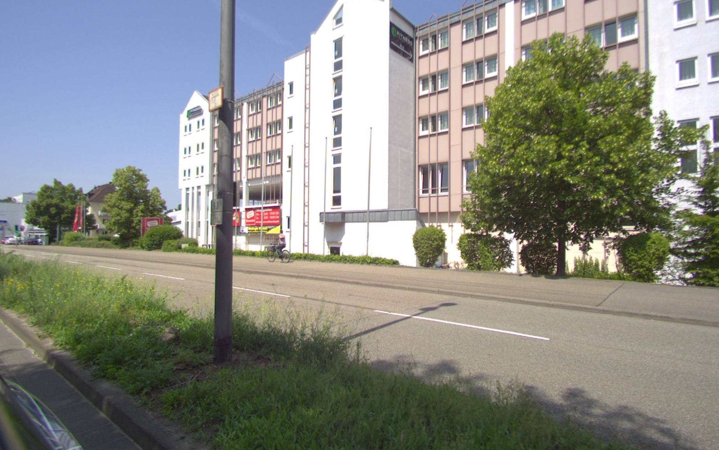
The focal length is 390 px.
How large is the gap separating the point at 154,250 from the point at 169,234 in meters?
1.87

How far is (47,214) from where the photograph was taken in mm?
61252

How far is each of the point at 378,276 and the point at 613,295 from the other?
7.49m

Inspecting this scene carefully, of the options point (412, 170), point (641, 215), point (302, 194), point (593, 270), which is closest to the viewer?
point (641, 215)

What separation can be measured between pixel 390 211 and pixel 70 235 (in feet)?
169

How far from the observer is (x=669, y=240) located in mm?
12588

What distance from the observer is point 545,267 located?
16.7 metres

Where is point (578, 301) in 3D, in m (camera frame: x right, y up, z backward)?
(5.30, -1.80, -9.55)

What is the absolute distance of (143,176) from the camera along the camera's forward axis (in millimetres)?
44231

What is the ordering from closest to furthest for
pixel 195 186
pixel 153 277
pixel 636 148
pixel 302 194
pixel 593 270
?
pixel 636 148
pixel 153 277
pixel 593 270
pixel 302 194
pixel 195 186

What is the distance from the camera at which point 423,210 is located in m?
28.0

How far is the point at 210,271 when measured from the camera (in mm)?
18168

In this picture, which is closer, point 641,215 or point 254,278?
point 641,215

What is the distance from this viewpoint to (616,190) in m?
13.4

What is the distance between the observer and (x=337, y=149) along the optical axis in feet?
95.3

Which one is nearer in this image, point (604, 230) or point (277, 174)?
point (604, 230)

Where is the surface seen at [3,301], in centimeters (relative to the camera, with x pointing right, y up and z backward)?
(-645, -135, -685)

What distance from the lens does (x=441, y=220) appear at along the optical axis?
90.8 feet

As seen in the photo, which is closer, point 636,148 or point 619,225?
point 636,148

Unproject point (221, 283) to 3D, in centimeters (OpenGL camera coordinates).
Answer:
(-473, -194, -1312)

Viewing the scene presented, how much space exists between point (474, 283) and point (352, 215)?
16.0m

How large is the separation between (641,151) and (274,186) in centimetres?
3502

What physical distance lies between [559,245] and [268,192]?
1481 inches
